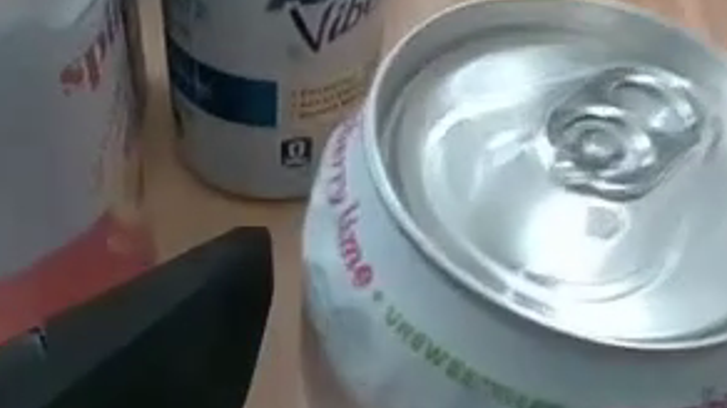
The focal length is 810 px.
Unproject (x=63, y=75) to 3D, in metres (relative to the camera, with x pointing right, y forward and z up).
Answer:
(-0.046, 0.133, 0.020)

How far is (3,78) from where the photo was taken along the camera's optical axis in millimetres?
124

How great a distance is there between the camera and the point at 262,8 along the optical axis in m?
0.182

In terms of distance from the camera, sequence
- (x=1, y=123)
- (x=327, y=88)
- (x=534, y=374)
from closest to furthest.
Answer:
(x=534, y=374)
(x=1, y=123)
(x=327, y=88)

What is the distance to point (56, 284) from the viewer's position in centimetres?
16.3

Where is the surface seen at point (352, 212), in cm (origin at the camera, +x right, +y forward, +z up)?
(-0.1, 8.4, -0.1)

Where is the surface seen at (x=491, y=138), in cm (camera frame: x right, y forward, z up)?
(1.4, 8.6, 0.7)

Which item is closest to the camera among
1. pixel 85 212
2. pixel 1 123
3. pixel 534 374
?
pixel 534 374

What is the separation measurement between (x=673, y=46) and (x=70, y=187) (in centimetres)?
10.7

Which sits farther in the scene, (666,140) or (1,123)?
(1,123)

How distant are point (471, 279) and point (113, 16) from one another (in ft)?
0.308

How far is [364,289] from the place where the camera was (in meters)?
0.082

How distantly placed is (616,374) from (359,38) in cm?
14.0

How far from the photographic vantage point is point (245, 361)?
0.104m

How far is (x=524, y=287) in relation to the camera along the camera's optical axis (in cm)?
7.6

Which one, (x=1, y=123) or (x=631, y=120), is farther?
(x=1, y=123)

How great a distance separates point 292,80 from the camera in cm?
19.9

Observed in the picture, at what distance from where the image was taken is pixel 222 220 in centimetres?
23.3

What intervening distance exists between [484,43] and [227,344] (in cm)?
4.6

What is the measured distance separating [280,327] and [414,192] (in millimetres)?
138

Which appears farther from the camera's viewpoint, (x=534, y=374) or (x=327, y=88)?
(x=327, y=88)

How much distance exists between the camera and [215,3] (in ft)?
0.602
